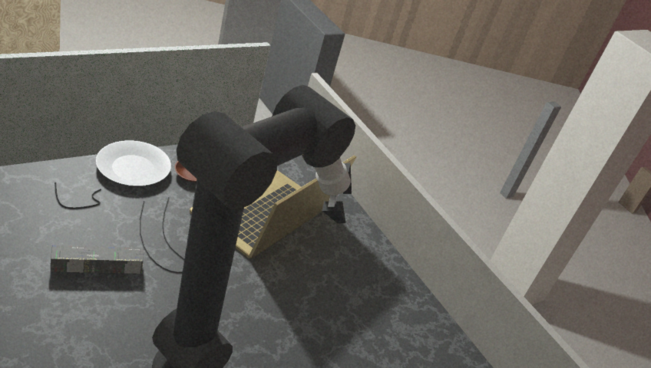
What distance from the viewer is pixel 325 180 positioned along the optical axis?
133.1 cm

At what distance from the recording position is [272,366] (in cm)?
143.6

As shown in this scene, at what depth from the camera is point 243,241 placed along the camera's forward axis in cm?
168.7

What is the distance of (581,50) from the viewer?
199.28 inches

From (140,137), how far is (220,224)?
1.258 m

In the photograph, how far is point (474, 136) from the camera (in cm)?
431.5

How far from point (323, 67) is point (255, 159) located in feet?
8.479

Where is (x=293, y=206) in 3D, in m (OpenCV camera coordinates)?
(-0.074, 0.053, 1.632)

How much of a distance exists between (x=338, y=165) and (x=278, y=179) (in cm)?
61.7

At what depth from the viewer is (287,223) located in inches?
66.53

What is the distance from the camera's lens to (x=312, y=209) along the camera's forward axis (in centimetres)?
177.5

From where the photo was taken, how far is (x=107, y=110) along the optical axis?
210.2 centimetres

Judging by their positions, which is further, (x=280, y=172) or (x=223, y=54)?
(x=223, y=54)

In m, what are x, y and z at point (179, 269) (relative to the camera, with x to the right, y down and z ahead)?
(-0.331, 0.194, 1.581)

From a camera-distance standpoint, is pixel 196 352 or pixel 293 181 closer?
pixel 196 352

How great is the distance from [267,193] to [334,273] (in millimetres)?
303
